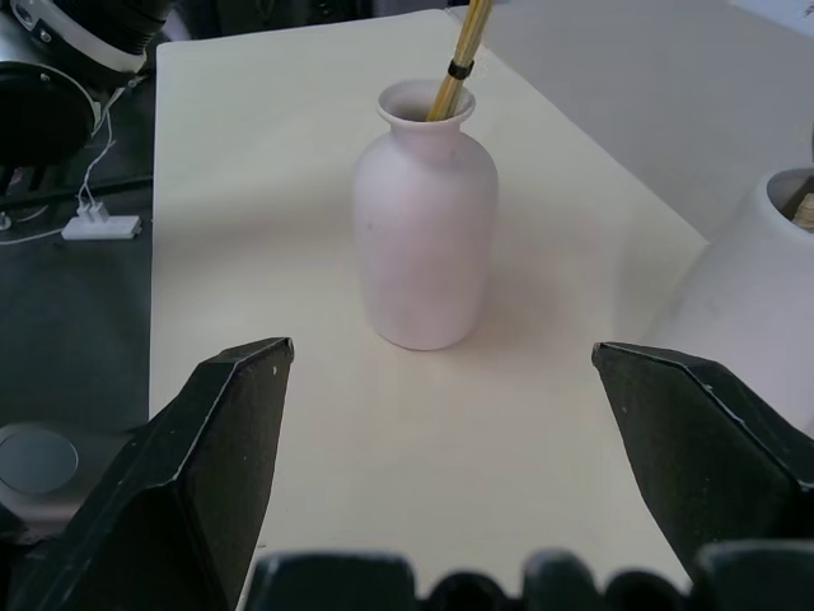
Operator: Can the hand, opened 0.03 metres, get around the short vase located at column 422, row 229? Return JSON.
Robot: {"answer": false}
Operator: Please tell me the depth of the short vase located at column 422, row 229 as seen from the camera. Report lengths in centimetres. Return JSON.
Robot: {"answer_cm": 24.0}
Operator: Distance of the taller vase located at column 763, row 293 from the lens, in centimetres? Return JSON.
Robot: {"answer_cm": 18.5}
